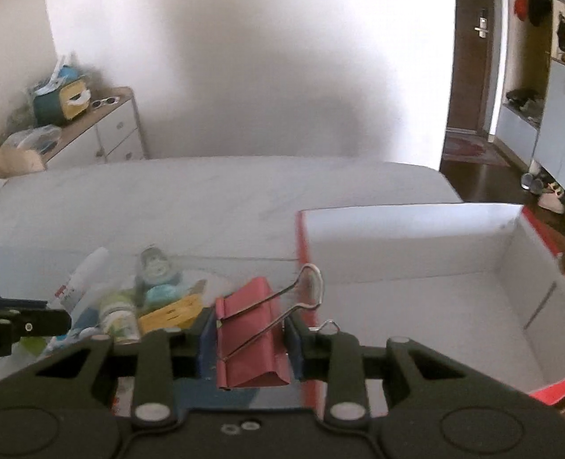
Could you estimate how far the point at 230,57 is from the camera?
1.046 metres

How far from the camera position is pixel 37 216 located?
53.0 cm

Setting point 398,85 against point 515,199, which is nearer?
point 398,85

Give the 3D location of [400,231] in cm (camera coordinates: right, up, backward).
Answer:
(12.1, -0.2, -32.5)

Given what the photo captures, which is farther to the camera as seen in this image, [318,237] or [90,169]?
[90,169]

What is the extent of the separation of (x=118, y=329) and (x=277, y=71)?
1.041 m

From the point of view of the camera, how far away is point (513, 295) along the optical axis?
0.309 meters

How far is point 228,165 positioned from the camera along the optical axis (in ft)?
1.931

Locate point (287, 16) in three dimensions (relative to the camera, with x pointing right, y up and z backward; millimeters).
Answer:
(32, 715, -949)

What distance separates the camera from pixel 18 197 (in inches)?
23.53

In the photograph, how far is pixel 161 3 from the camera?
914 millimetres

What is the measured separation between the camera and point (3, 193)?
2.066 feet

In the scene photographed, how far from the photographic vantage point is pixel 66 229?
49.1 centimetres

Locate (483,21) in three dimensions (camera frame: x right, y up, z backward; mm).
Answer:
(1591, 1608, -1838)

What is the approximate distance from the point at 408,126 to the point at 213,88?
74.0 centimetres

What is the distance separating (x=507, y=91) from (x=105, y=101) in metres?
2.708

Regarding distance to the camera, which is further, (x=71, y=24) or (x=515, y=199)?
(x=515, y=199)

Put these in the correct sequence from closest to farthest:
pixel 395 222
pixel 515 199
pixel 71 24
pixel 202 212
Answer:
pixel 395 222
pixel 202 212
pixel 71 24
pixel 515 199

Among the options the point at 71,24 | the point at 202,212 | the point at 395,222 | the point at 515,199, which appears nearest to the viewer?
the point at 395,222

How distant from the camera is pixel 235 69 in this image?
42.35 inches

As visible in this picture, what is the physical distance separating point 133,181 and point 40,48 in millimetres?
969

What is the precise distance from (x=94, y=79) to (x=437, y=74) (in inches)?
51.92

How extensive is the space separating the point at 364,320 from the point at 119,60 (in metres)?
1.252
